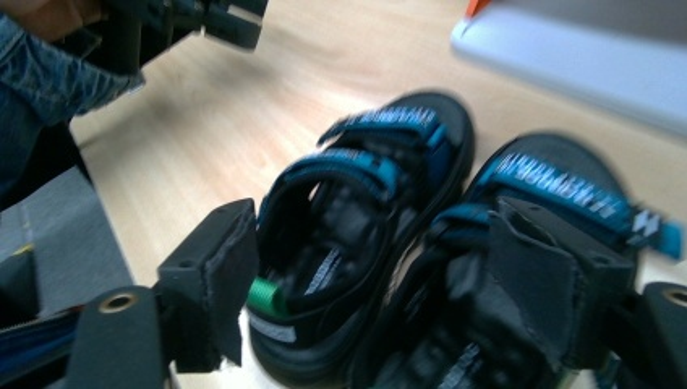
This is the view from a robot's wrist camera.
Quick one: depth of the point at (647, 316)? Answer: 0.060 meters
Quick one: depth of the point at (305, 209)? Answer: 0.195 meters
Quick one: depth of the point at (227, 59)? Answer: 0.388 meters
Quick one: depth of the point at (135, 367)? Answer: 0.051 meters
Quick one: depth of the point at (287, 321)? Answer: 0.147 meters
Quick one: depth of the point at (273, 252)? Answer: 0.186 meters
